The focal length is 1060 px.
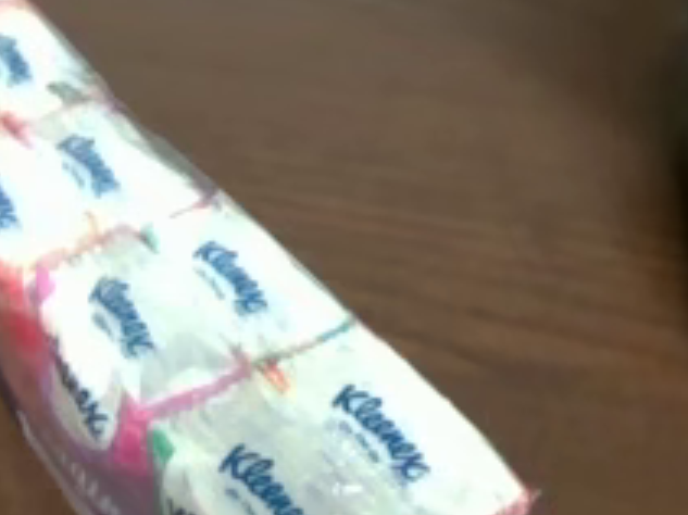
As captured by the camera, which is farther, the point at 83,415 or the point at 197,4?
the point at 197,4

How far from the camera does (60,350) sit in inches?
8.52

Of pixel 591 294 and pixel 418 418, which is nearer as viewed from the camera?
pixel 418 418

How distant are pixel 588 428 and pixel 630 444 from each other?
0.01 metres

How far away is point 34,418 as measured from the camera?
0.25 meters

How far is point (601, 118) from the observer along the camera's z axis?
0.42m

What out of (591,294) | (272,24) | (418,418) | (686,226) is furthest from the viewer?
(272,24)

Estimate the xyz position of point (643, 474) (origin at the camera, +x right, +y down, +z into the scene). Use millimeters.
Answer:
(80, 58, 289)

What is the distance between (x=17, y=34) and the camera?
298mm

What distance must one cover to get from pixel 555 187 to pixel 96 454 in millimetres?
221

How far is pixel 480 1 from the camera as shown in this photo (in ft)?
1.60

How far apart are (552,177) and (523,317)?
0.252ft

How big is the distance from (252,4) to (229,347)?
29.0 cm

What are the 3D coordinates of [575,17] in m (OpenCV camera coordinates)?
(0.105, -0.109, 0.482)

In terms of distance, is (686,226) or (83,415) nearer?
(83,415)

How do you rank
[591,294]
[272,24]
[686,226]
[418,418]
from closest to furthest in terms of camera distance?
[418,418]
[591,294]
[686,226]
[272,24]

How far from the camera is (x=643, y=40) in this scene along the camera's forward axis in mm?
471

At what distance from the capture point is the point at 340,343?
213 mm

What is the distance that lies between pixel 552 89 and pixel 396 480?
27.8cm

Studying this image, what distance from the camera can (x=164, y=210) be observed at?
24.5 centimetres

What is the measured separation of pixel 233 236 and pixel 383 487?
0.245 feet

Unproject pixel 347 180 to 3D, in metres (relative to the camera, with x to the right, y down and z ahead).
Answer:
(0.001, -0.027, 0.377)

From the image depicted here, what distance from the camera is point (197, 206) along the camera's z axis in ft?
0.81
